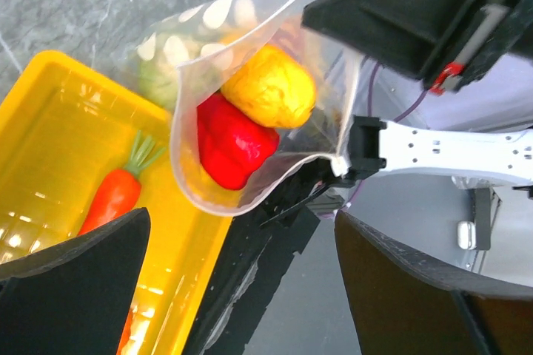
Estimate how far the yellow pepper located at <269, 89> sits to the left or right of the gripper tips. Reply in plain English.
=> Relative to the jaws, the side-to-side position of the yellow pepper located at <269, 89> is 1.7 centimetres to the right.
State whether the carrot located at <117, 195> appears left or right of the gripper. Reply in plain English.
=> To reach the carrot located at <117, 195>, the hand has to go left.
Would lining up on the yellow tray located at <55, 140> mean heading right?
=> No.
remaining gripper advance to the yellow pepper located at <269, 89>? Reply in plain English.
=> Moving straight along its axis, the tool tip reaches the level of the yellow pepper located at <269, 89> after 13.8 centimetres.
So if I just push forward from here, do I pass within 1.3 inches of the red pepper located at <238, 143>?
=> No.
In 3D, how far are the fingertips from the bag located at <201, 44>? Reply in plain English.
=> The bag located at <201, 44> lies roughly 17.4 centimetres from the fingertips.
